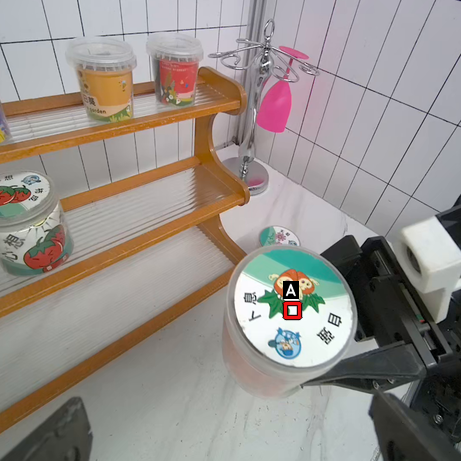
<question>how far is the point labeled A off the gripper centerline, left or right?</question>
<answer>right by 0.041 m</answer>
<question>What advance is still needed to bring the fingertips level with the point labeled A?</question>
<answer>0.075 m</answer>
